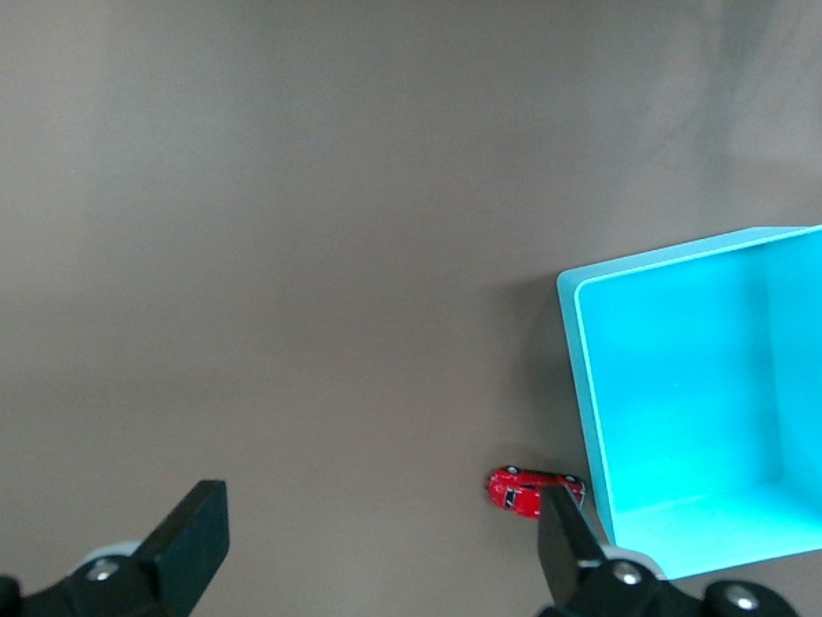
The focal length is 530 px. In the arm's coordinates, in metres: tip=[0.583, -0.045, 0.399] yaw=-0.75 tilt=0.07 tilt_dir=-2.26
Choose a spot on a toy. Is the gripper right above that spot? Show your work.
Toy: at (513, 488)
Spot straight below the gripper: (408, 288)
Gap right in the picture ≈ 0.110 m
Gap up in the picture ≈ -0.212 m
Picture right, in the arm's axes = (cos(yaw), sin(yaw)) = (cos(-0.75), sin(-0.75)) = (0.732, -0.682)
Picture up, in the arm's axes = (-sin(yaw), cos(yaw)) = (0.682, 0.732)
Move = gap right · picture right + gap up · picture up = 0.110 · (0.732, -0.682) + (-0.212) · (0.682, 0.732) = (-0.064, -0.230) m
Goal = tip + move = (0.583, -0.045) + (-0.064, -0.230) = (0.519, -0.275) m
Distance to move = √((-0.064)² + (-0.230)²) = 0.239 m
Lined up (within 0.02 m)? 0.239 ≥ 0.02, so no
